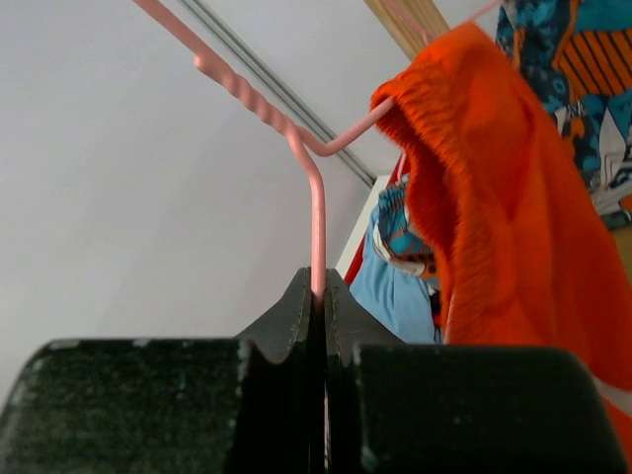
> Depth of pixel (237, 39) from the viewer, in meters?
About 0.89 m
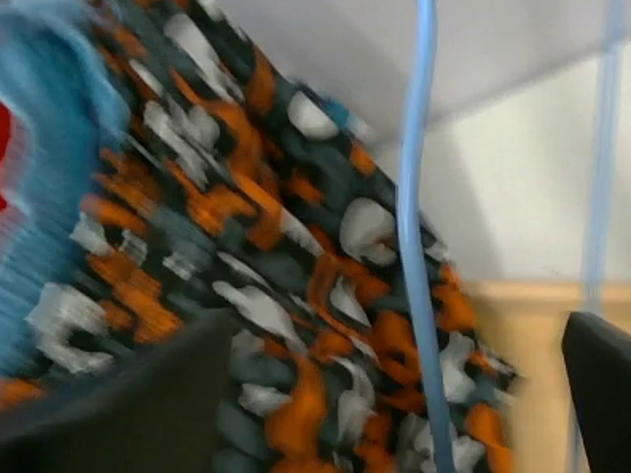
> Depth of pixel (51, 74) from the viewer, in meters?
About 0.34 m
